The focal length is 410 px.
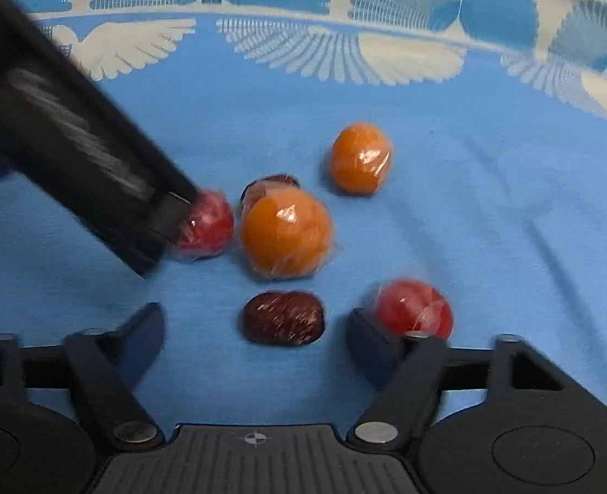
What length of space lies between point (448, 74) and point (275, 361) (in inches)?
13.11

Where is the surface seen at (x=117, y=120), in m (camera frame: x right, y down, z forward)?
(-0.036, -0.024, 0.071)

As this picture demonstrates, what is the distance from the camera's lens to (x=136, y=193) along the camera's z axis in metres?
0.078

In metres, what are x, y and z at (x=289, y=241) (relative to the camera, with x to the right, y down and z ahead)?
(-0.006, -0.002, 0.163)

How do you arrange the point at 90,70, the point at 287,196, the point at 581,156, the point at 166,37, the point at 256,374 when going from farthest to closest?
the point at 166,37, the point at 90,70, the point at 581,156, the point at 287,196, the point at 256,374

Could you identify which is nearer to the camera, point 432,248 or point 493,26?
point 432,248

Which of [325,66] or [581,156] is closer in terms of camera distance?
[581,156]

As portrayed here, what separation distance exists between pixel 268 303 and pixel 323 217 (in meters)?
0.043

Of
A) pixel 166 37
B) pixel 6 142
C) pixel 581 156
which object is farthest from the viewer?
pixel 166 37

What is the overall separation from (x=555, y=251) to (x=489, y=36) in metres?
0.383

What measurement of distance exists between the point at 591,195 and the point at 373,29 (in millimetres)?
310

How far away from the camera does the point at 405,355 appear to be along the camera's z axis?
0.334 ft

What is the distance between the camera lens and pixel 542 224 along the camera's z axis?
0.703 feet

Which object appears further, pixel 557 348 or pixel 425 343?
pixel 557 348

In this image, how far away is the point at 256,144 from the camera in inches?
9.80

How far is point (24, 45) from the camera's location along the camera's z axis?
0.054 metres

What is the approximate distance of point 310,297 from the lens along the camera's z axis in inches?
6.10

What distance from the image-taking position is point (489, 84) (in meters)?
0.356

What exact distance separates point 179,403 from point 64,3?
0.469 m

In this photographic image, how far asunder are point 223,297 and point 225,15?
14.42 inches

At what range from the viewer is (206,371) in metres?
0.144

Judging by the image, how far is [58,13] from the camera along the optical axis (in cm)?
36.2

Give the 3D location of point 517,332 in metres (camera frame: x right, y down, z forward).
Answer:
(0.095, 0.039, 0.161)
